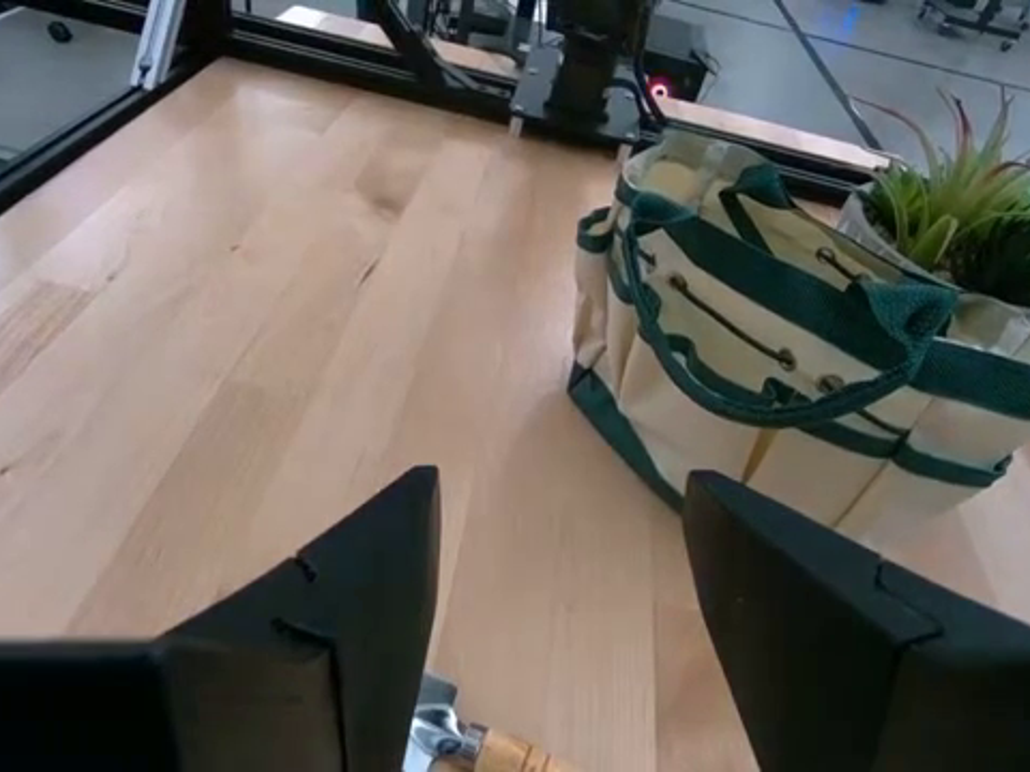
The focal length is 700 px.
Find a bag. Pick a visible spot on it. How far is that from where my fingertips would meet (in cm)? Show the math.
Where the fingertips would meet: at (573, 505), depth ≈ 10.9 cm
Bag: at (797, 367), depth ≈ 27.2 cm
Ahead = object depth - fingertip depth = 27.2 - 10.9 = 16.3 cm
Right of the fingertips ≈ 10.3 cm
Down from the fingertips ≈ -2.6 cm
Total distance = sqrt(ahead^2 + right^2 + down^2) = sqrt(16.3^2 + 10.3^2 + (-2.6)^2) = 19.5 cm
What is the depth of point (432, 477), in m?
0.10
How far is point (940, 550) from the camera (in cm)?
38.0
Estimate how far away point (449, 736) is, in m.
0.26
